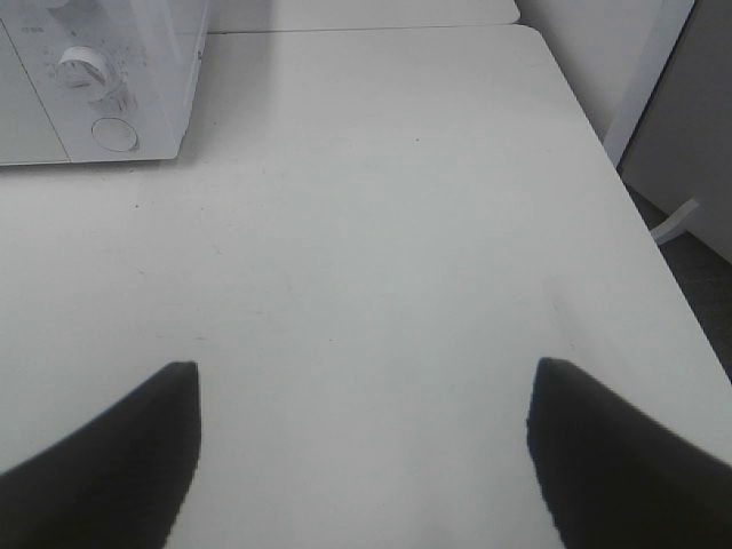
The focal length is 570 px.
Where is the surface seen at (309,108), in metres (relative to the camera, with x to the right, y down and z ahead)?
(-0.058, -0.149, 0.591)

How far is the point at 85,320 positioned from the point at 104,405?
7.4cm

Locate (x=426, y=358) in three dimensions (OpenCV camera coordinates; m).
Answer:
(0.042, 0.074, 0.400)

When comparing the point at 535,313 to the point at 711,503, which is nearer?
the point at 711,503

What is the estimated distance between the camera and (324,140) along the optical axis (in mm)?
559

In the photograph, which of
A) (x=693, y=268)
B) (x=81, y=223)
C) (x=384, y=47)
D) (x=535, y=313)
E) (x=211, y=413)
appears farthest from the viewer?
(x=693, y=268)

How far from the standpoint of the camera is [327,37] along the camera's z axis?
0.68 metres

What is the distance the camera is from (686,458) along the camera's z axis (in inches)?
3.19

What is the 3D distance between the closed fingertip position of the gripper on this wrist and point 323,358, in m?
0.28

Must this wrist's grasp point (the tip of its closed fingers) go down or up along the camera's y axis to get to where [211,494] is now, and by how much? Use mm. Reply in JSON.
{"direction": "down", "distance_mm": 112}

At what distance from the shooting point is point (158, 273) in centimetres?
44.9

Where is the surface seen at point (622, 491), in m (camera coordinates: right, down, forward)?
(0.038, 0.035, 0.085)

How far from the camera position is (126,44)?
16.74 inches

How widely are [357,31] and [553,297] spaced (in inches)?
16.64

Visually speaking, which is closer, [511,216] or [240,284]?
[240,284]

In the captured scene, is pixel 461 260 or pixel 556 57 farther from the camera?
pixel 556 57

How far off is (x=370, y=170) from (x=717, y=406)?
0.33 metres

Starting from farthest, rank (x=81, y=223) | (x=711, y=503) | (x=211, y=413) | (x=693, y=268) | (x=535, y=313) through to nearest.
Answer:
(x=693, y=268)
(x=81, y=223)
(x=535, y=313)
(x=211, y=413)
(x=711, y=503)

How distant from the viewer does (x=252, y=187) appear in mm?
513

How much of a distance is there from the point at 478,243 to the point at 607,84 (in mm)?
251

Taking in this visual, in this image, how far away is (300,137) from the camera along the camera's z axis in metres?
0.56

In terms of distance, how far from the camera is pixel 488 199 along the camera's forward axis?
0.51 metres

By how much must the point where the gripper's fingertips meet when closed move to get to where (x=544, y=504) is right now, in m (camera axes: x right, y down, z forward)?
(0.105, 0.117, 0.219)

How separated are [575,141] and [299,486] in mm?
414

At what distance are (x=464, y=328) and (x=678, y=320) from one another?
0.525 feet

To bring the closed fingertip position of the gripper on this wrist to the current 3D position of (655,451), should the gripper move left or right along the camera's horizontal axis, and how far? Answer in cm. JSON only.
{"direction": "right", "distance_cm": 4.1}

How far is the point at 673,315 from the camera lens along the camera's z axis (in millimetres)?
430
